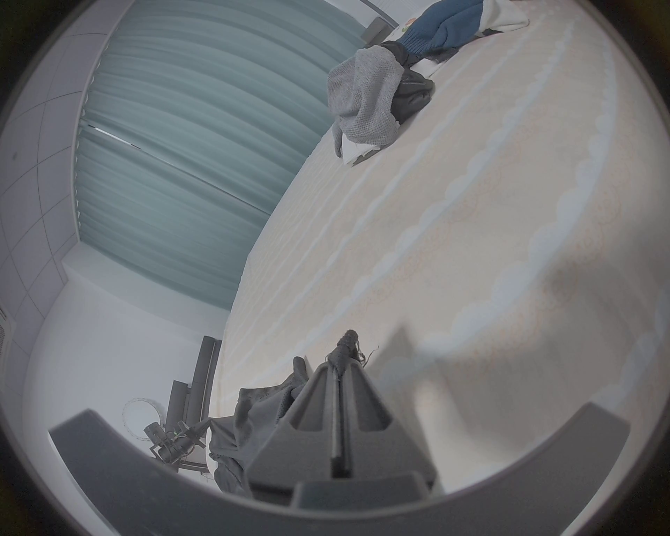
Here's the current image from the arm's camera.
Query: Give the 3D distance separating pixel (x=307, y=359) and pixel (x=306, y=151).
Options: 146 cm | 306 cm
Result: 146 cm
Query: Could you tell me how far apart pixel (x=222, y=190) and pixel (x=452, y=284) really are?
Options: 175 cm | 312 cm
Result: 175 cm
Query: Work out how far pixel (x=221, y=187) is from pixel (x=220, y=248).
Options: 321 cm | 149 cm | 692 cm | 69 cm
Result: 69 cm
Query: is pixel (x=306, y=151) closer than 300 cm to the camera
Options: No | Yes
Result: Yes
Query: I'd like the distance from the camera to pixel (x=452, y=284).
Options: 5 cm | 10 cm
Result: 10 cm
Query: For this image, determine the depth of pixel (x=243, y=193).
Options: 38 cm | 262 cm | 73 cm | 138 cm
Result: 138 cm
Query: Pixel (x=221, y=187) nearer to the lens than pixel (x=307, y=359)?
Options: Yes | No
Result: No
